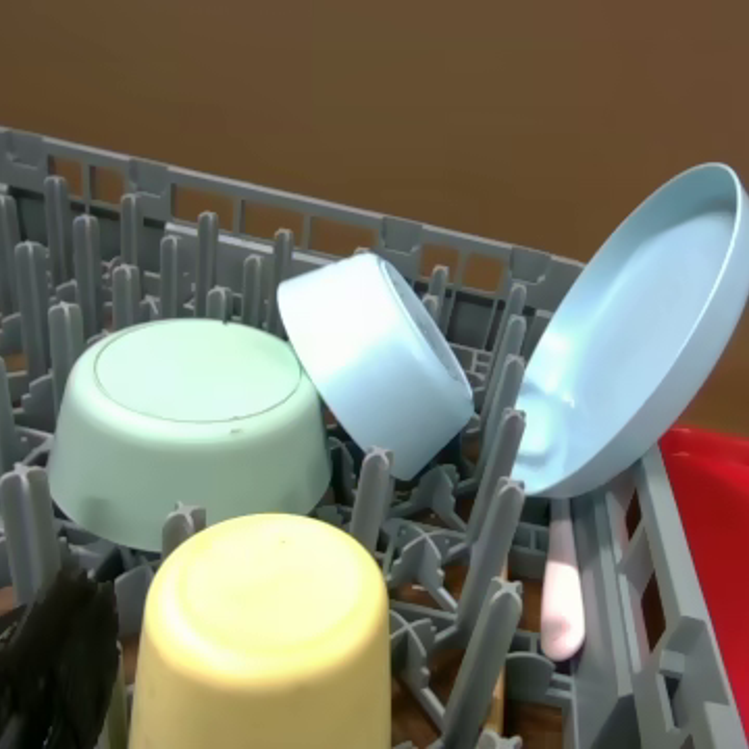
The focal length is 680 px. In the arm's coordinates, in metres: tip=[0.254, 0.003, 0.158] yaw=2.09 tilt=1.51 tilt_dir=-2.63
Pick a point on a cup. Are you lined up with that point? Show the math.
Cup: pixel (263, 633)
Spot straight below the gripper: below the image
Error right in the image ≈ -0.029 m
Error up in the image ≈ 0.035 m
Image right, in the arm's axes = (cos(yaw), sin(yaw)) = (cos(2.09), sin(2.09)) = (-0.496, 0.868)
Image up, in the arm's axes = (-sin(yaw), cos(yaw)) = (-0.868, -0.496)
Move = error right · image right + error up · image up = -0.029 · (-0.496, 0.868) + 0.035 · (-0.868, -0.496) = (-0.016, -0.043) m
Target = tip + move = (0.254, 0.003) + (-0.016, -0.043) = (0.238, -0.040) m
Distance to move = √((-0.016)² + (-0.043)²) = 0.046 m
Lined up (within 0.02 m)? 0.046 ≥ 0.02, so no
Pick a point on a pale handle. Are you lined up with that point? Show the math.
Pale handle: pixel (564, 606)
Spot straight below the gripper: below the image
Error right in the image ≈ 0.081 m
Error up in the image ≈ 0.138 m
Image right, in the arm's axes = (cos(yaw), sin(yaw)) = (cos(2.09), sin(2.09)) = (-0.496, 0.868)
Image up, in the arm's axes = (-sin(yaw), cos(yaw)) = (-0.868, -0.496)
Move = error right · image right + error up · image up = 0.081 · (-0.496, 0.868) + 0.138 · (-0.868, -0.496) = (-0.160, 0.002) m
Target = tip + move = (0.254, 0.003) + (-0.160, 0.002) = (0.094, 0.005) m
Distance to move = √((-0.160)² + 0.002²) = 0.160 m
Lined up (within 0.02 m)? 0.160 ≥ 0.02, so no
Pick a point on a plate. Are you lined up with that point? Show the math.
Plate: pixel (643, 336)
Spot straight below the gripper: below the image
Error right in the image ≈ 0.115 m
Error up in the image ≈ 0.250 m
Image right, in the arm's axes = (cos(yaw), sin(yaw)) = (cos(2.09), sin(2.09)) = (-0.496, 0.868)
Image up, in the arm's axes = (-sin(yaw), cos(yaw)) = (-0.868, -0.496)
Move = error right · image right + error up · image up = 0.115 · (-0.496, 0.868) + 0.250 · (-0.868, -0.496) = (-0.274, -0.024) m
Target = tip + move = (0.254, 0.003) + (-0.274, -0.024) = (-0.020, -0.021) m
Distance to move = √((-0.274)² + (-0.024)²) = 0.275 m
Lined up (within 0.02 m)? 0.275 ≥ 0.02, so no
